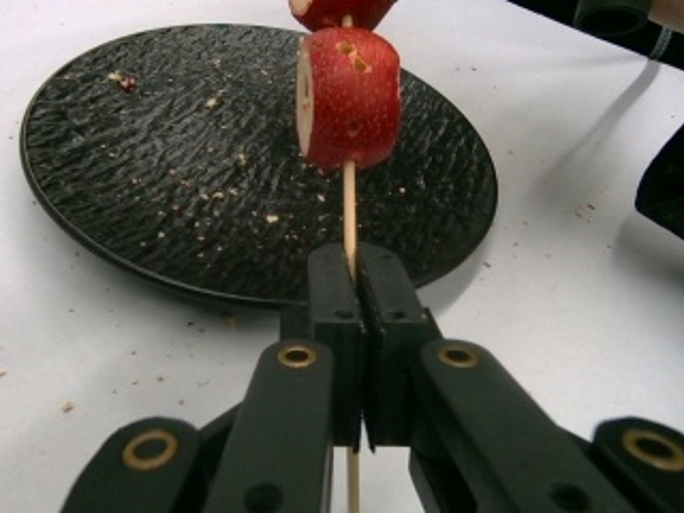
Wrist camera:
* **the spot at (225, 383) range from camera (inches):** 5.8
* **far object the spot at (272, 306) vs the spot at (449, 60):** spot at (449, 60)
* **camera depth of the spot at (420, 441) (inches):** 3.0
